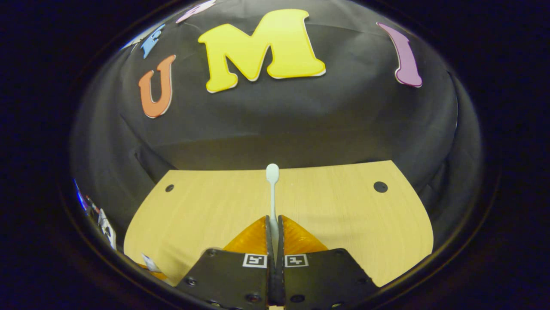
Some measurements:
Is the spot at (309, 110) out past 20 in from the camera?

no

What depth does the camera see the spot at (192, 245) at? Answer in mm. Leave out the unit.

292

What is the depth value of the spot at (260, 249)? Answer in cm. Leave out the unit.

8.3

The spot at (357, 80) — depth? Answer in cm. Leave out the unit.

25.1

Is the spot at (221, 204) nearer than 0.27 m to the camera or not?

no

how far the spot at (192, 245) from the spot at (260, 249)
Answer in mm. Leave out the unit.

352

